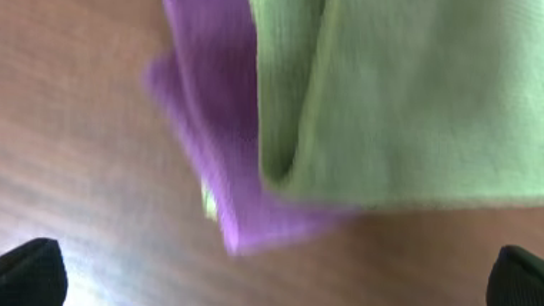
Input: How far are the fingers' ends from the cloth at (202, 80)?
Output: ~8.8 centimeters
